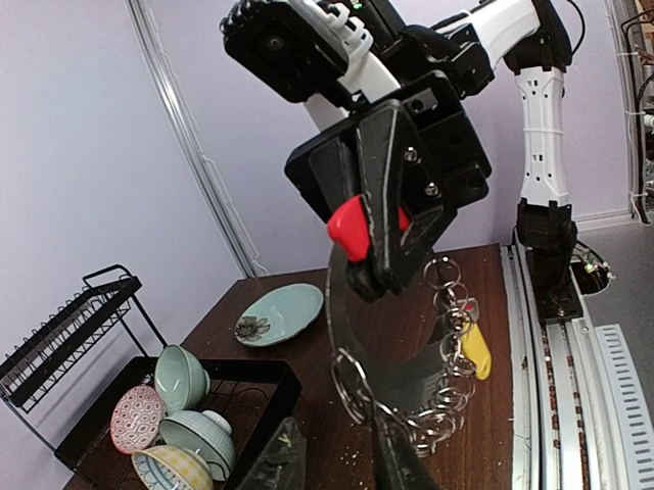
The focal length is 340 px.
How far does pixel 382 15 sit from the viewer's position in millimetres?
200

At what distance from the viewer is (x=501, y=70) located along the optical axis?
524 millimetres

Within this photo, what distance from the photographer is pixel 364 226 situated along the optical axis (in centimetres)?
12.1

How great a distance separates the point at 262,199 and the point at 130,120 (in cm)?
40.0

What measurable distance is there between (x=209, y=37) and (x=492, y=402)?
0.91m

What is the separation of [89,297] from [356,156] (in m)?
0.63

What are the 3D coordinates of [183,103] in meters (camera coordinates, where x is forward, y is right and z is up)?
(0.793, -0.409, 0.404)

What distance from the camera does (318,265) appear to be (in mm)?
922

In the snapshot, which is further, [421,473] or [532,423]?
[532,423]

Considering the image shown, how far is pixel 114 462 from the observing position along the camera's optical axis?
0.43m

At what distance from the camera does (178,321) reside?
0.76 m

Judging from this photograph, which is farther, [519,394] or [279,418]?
[279,418]

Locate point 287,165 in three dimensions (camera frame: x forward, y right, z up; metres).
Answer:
(0.174, -0.026, 0.047)

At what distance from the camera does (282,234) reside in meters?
0.91

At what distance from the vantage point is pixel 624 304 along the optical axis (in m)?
0.38

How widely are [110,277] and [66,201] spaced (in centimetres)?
18.5

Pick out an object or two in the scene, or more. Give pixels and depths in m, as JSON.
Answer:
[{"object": "teal plate", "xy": [277, 313], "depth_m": 0.711}, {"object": "yellow-tagged key", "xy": [472, 350], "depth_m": 0.191}]
